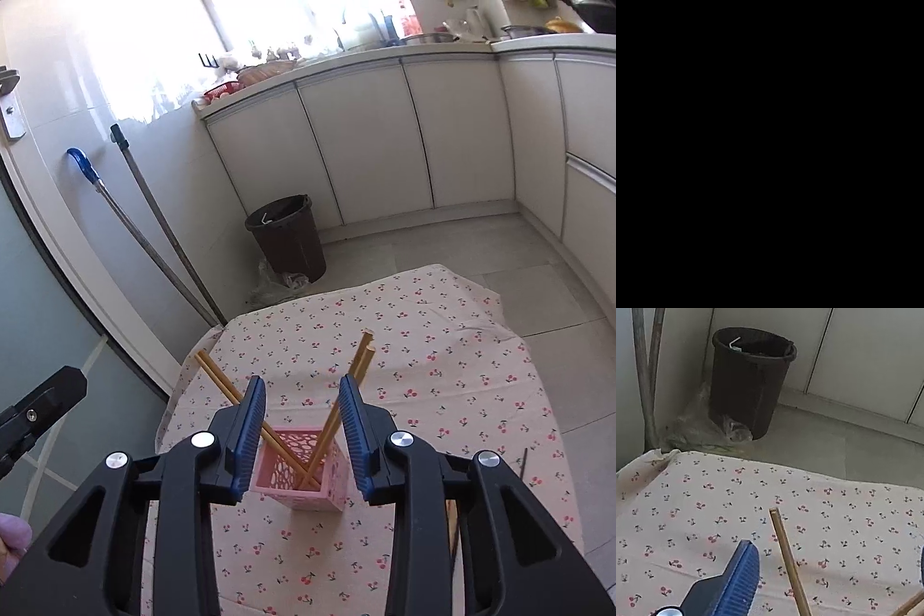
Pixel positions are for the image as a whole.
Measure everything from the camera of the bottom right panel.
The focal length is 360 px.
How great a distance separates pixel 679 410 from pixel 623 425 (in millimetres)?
391

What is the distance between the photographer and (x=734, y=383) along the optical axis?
100.2 centimetres

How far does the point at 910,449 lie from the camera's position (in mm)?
1311

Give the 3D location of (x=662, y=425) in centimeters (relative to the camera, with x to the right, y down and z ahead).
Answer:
(-31.6, -10.3, 100.7)

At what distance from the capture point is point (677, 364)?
1.008 m

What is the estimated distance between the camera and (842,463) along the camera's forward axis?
115.1 centimetres

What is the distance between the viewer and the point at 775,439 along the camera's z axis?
1178 millimetres

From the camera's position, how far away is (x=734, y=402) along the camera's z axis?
1036mm

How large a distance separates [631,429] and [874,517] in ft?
1.824

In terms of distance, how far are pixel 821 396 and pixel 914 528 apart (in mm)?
811

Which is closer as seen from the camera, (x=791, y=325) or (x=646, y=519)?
(x=646, y=519)

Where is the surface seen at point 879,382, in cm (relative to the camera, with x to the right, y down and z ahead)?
(38.4, -28.6, 120.6)

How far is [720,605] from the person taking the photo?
9.2 centimetres

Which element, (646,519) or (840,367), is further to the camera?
(840,367)

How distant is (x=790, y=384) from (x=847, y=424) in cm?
27.1

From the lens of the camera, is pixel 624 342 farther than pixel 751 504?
Yes

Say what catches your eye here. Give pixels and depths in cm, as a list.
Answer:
- dark bin (753,378): 98.0 cm
- cherry-print tablecloth (704,523): 49.3 cm

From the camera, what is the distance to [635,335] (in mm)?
520
